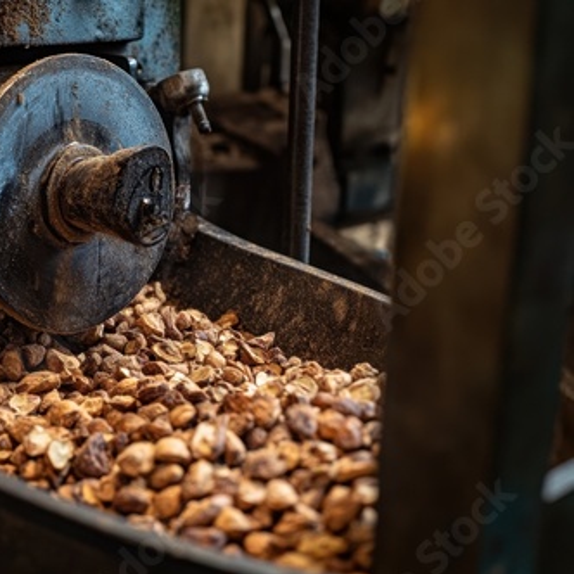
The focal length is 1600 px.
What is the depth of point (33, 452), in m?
1.08
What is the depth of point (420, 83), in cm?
87.3
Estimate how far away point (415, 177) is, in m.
0.88
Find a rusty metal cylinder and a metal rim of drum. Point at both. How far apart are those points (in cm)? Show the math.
Rusty metal cylinder: at (28, 187), depth ≈ 119.5 cm
Metal rim of drum: at (18, 192), depth ≈ 118.6 cm
Offset in the image plane ≈ 0.8 cm
Depth offset = 119.5 - 118.6 = 0.9 cm
Distance = √(offset in the image plane² + depth offset²) = √(0.8² + 0.9²) = 1.2 cm
